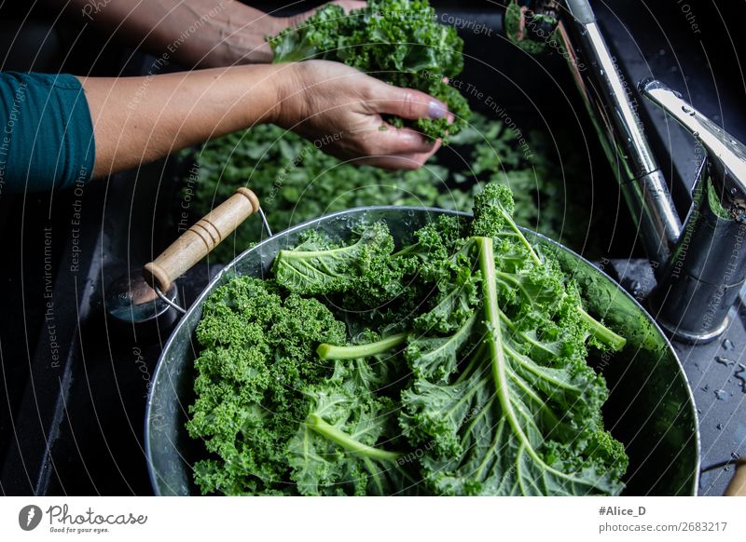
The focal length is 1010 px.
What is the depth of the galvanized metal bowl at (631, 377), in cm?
71.0
